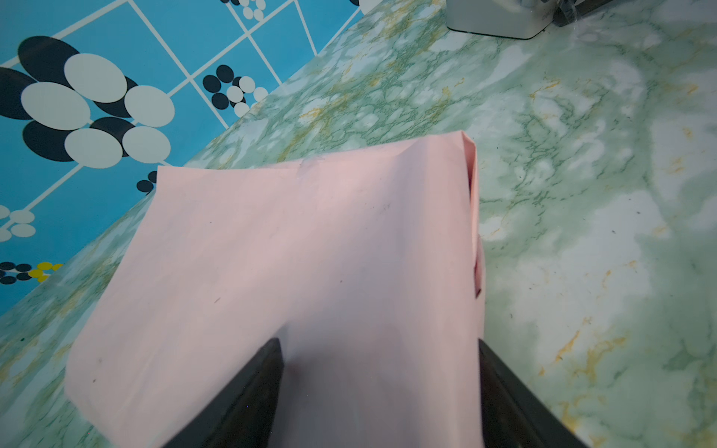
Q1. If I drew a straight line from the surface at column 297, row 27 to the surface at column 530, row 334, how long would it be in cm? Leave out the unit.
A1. 50.9

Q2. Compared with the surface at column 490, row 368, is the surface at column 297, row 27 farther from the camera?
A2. yep

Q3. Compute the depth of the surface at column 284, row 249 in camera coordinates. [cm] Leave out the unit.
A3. 12.3

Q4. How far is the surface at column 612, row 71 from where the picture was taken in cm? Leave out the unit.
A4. 19.9

